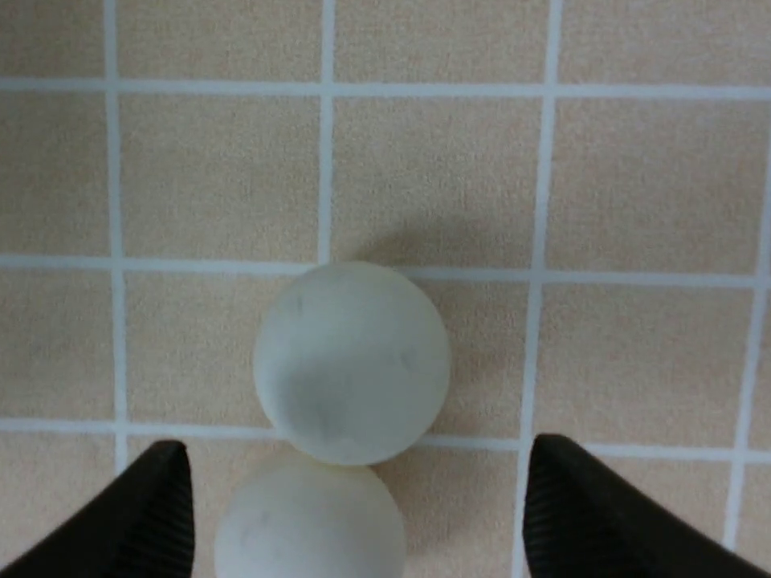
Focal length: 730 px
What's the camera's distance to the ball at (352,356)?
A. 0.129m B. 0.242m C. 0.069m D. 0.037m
A

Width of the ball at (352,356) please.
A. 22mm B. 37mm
B

